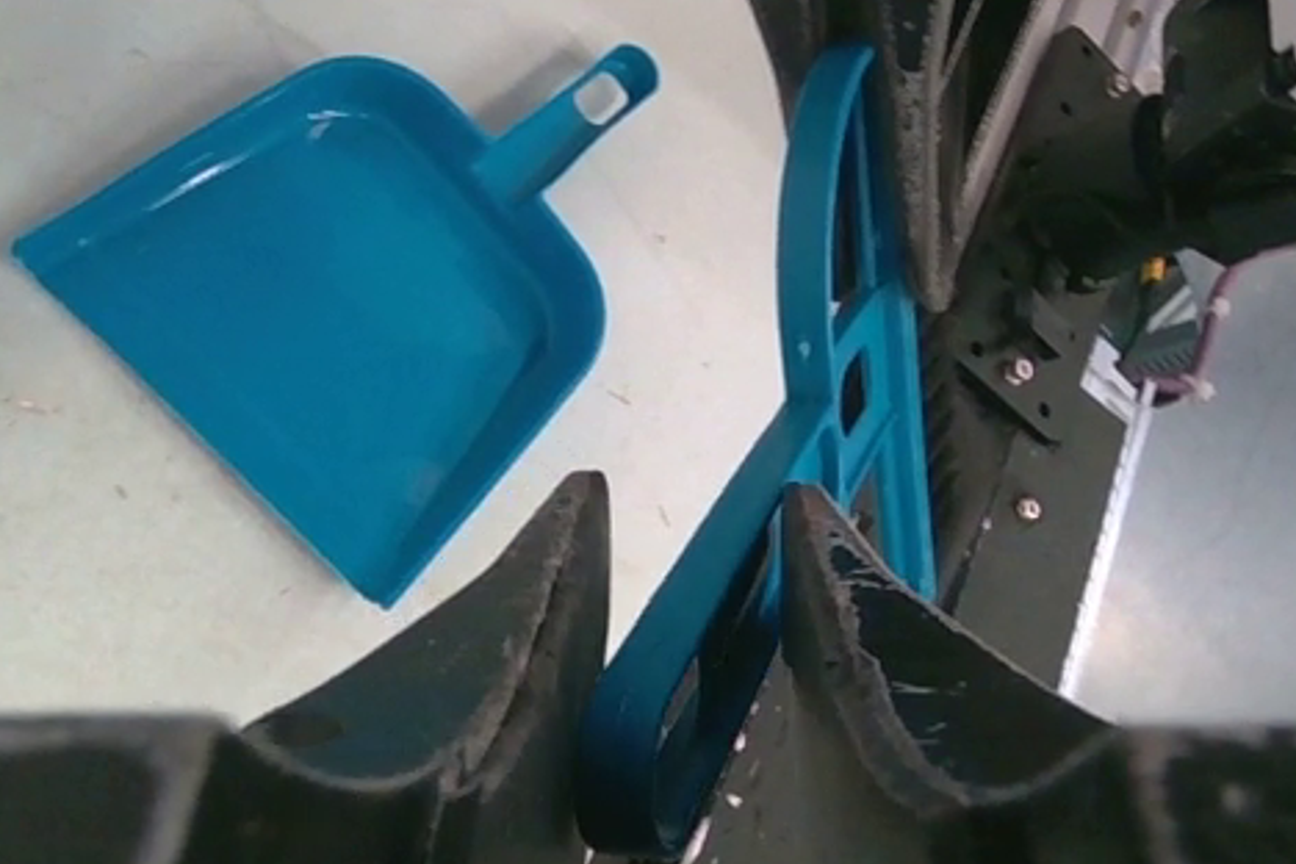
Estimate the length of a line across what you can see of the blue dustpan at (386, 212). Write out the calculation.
True size ≈ 11.6 cm
Endpoints: (266, 94), (569, 390)
Size in the image = √((569 - 266)² + (390 - 94)²) = 424 px
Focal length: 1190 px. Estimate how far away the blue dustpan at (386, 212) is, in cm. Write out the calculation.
Depth = focal length × true size / size in the image = 1190 × 11.6 / 424 = 32.6 cm
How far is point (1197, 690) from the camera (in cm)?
49.2
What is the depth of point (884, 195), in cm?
19.6
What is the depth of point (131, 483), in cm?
29.2
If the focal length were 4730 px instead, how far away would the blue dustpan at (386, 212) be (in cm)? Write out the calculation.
Depth = focal length × true size / size in the image = 4730 × 11.6 / 424 = 129.4 cm
